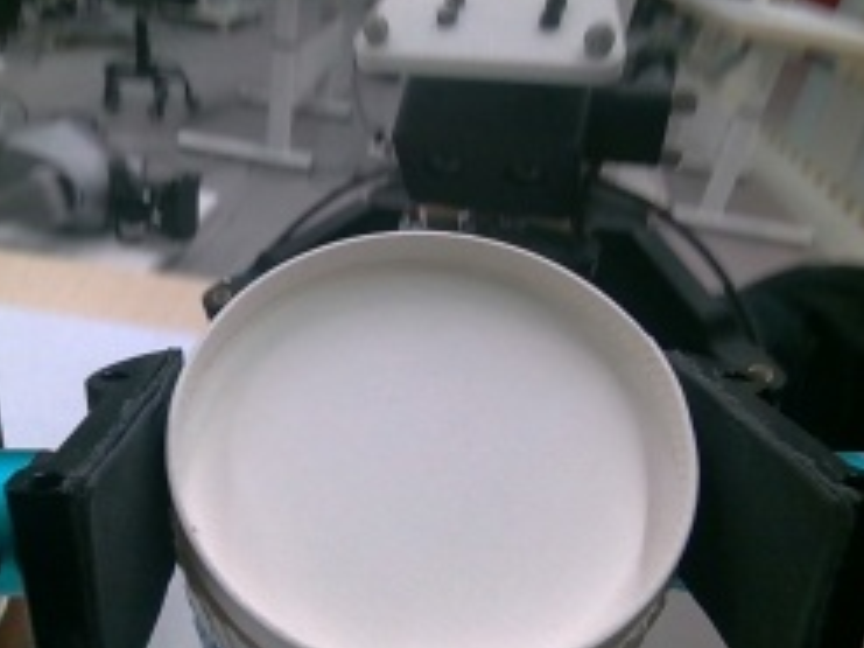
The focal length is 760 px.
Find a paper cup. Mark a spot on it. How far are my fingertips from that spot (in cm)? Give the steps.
Where the fingertips would meet: pixel (414, 445), depth ≈ 11.4 cm
Paper cup: pixel (435, 467), depth ≈ 9.0 cm
Ahead = object depth − fingertip depth = 9.0 − 11.4 = -2.4 cm
Right of the fingertips ≈ 0.1 cm
Down from the fingertips ≈ 0.1 cm
Total distance = √(ahead² + right² + down²) = √((-2.4)² + 0.1² + 0.1²) = 2.4 cm
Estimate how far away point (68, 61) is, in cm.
349.7
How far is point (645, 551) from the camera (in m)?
0.08
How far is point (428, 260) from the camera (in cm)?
10.4
